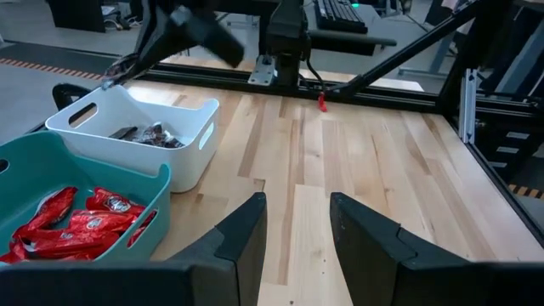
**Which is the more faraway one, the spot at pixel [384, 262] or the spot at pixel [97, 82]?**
The spot at pixel [97, 82]

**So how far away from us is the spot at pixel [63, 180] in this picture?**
35.4 cm

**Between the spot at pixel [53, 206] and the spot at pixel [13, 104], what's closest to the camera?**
The spot at pixel [53, 206]

